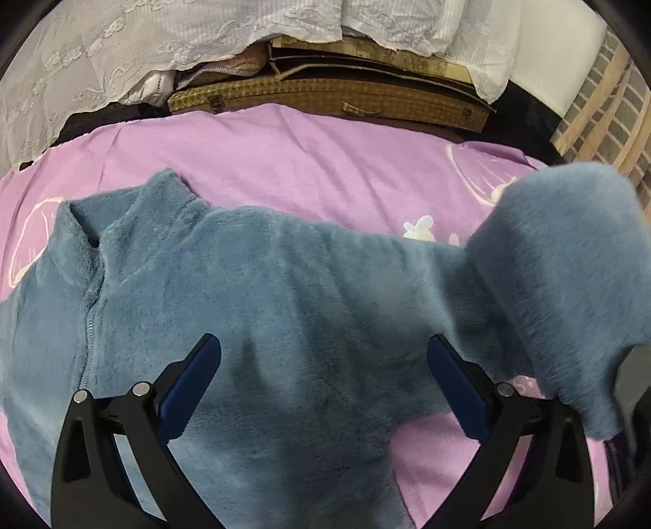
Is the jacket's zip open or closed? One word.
Closed
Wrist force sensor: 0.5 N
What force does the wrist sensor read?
0.5 N
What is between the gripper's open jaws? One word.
Jacket
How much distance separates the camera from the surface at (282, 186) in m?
0.194
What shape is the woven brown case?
Long and roughly rectangular
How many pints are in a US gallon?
There are 8 pints in a US gallon.
